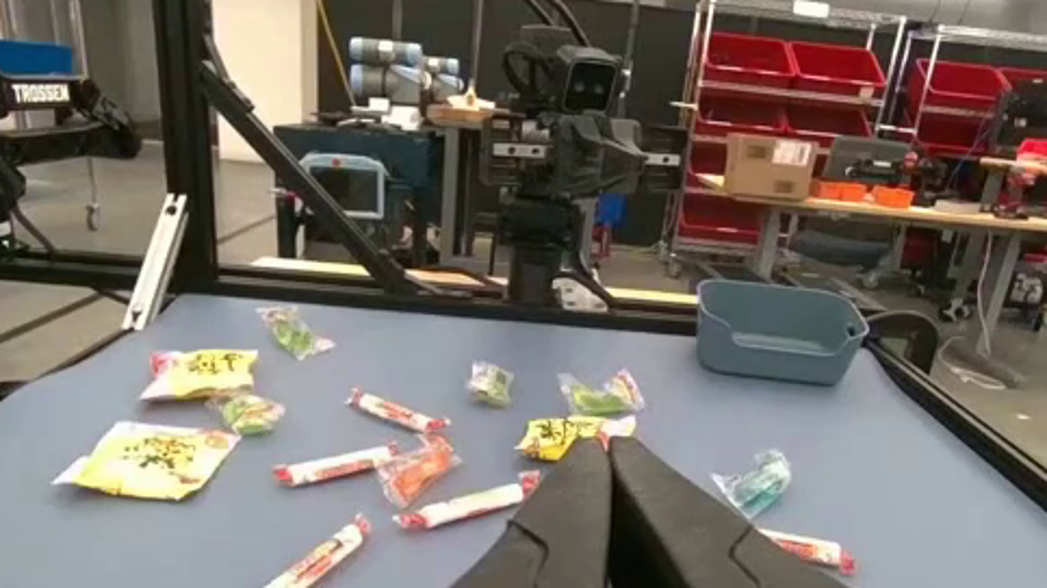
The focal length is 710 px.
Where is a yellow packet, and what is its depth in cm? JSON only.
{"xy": [196, 374], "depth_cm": 51.6}
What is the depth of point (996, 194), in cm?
357.5
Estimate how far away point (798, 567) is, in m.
0.067
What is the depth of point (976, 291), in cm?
360.8
